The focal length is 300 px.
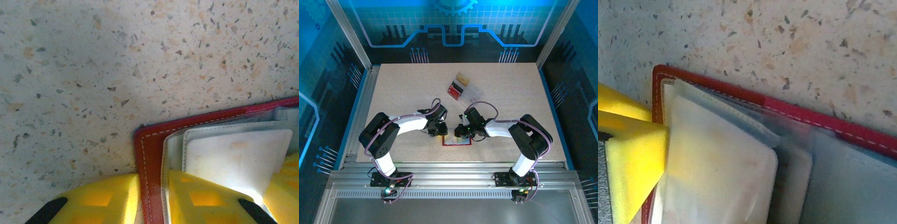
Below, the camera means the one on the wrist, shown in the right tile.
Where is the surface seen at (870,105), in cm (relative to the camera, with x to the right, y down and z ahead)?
(3.1, -0.2, 7.4)

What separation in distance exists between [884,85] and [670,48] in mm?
85

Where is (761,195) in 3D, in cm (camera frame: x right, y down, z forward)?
(0.4, 2.3, 8.2)

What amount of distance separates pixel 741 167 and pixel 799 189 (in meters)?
0.02

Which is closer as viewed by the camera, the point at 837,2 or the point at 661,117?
the point at 837,2

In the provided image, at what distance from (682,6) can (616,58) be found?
5.7cm

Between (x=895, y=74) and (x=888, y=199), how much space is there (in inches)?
1.14

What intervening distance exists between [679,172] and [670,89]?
0.03m

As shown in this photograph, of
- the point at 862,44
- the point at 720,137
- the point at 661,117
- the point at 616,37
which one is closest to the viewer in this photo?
the point at 862,44

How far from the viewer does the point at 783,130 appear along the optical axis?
0.285 feet

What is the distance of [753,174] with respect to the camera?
85 mm

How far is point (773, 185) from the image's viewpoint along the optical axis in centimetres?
8.0

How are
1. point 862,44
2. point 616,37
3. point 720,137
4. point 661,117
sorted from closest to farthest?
point 862,44, point 720,137, point 661,117, point 616,37

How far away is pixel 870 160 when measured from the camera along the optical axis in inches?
2.75

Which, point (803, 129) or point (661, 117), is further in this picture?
point (661, 117)

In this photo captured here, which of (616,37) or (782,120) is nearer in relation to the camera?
(782,120)

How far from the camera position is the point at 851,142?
7.6 cm

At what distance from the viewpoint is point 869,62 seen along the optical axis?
0.241 feet

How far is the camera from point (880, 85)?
0.237 feet

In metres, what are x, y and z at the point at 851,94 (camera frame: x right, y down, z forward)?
(0.027, -0.004, 0.077)

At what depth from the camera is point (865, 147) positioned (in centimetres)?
7.4

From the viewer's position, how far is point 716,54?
4.21 inches

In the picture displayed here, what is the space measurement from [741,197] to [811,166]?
0.02 m
